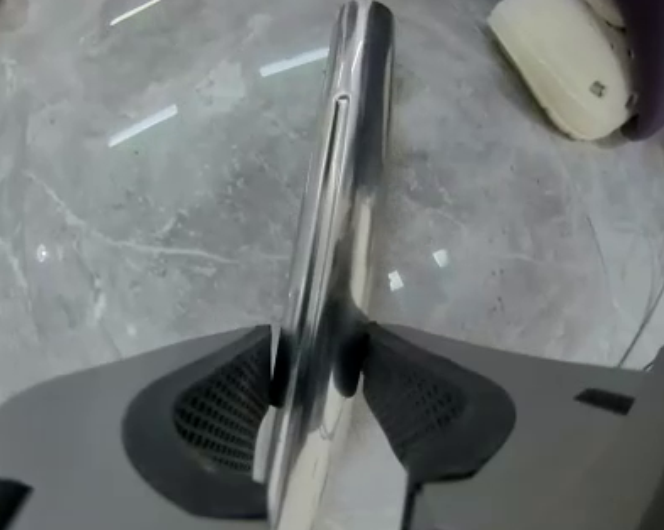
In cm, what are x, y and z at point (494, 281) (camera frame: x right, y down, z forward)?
(9.3, 1.2, 13.8)

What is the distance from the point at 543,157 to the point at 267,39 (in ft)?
0.696

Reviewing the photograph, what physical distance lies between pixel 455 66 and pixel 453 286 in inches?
5.90

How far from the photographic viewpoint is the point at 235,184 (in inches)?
5.18

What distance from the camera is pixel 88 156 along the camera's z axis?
125 mm

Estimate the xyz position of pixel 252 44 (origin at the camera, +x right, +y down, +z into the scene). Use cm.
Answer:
(-5.4, -15.0, 12.9)

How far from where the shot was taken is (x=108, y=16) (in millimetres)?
119

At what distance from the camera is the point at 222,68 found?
129 millimetres

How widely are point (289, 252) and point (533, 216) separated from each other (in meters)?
0.152

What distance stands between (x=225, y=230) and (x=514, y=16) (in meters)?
0.236

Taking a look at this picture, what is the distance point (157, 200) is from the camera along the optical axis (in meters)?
0.129

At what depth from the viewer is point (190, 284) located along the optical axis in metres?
0.131

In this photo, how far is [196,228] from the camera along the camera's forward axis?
13.1 centimetres

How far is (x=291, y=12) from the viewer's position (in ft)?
0.426

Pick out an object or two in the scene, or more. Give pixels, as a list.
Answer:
- wand (342, 137)
